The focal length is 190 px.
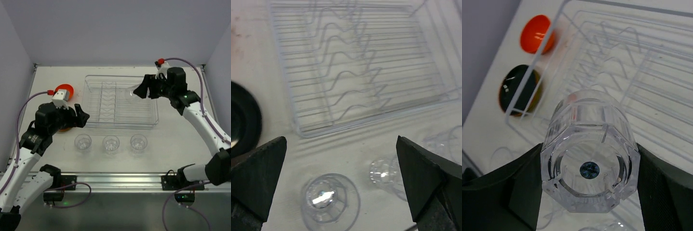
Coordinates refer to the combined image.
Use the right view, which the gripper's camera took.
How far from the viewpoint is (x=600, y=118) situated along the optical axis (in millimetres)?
121

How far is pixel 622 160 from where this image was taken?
0.115 m

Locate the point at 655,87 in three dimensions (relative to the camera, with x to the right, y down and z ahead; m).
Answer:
(0.159, -0.057, 0.376)

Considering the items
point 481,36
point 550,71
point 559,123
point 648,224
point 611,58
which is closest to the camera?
point 648,224

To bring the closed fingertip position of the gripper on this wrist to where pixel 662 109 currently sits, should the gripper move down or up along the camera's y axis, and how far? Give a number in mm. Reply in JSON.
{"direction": "up", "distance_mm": 31}

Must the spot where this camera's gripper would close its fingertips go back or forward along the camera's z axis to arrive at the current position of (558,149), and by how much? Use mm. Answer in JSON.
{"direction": "back", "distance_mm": 34}

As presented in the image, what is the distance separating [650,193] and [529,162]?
0.219 feet

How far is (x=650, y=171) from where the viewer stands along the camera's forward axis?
0.098 m

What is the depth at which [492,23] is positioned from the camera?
0.706 metres

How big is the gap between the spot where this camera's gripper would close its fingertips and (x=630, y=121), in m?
0.261

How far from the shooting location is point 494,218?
2.57 inches

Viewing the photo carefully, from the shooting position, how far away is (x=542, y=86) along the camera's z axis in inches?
21.60

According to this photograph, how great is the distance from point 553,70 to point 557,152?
0.455 meters

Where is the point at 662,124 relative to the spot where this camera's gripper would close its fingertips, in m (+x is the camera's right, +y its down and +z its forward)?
(0.155, -0.003, 0.205)

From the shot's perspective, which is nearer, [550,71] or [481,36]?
[550,71]

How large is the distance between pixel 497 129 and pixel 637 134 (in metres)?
0.446

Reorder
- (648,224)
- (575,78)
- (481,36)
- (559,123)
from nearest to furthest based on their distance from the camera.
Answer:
1. (648,224)
2. (559,123)
3. (575,78)
4. (481,36)

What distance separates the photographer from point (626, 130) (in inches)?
5.00

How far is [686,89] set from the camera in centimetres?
34.3

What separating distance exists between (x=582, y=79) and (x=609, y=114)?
1.185 ft

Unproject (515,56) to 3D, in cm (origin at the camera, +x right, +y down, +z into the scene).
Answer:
(-20.7, -19.9, 64.9)

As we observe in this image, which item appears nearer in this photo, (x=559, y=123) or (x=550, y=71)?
(x=559, y=123)

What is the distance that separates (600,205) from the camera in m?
0.123

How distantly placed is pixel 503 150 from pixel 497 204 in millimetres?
555

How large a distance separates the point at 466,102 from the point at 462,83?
0.254ft

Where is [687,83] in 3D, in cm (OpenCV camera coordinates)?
(20.9, -6.0, 34.4)

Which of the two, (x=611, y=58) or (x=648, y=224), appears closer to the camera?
(x=648, y=224)
